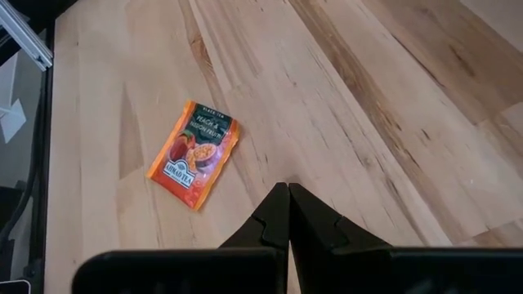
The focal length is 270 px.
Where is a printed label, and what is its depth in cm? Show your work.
Position in the image: (176, 171)
Edges: (174, 179), (186, 162)
Size in the image = √((186 − 174)² + (179 − 162)²) = 21 px
Physical size ≈ 1.7 cm
Distance = focal length × physical size ÷ size in the image = 270 × 1.7 ÷ 21 = 21.9 cm
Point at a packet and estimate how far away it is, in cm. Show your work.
Position in the image: (191, 158)
Edges: (172, 193), (217, 111)
Size in the image = √((217 − 172)² + (193 − 111)²) = 94 px
Physical size ≈ 7.5 cm
Distance = focal length × physical size ÷ size in the image = 270 × 7.5 ÷ 94 = 21.5 cm
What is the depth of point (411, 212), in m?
0.144
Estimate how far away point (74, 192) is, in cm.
26.4
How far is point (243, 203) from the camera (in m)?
0.186
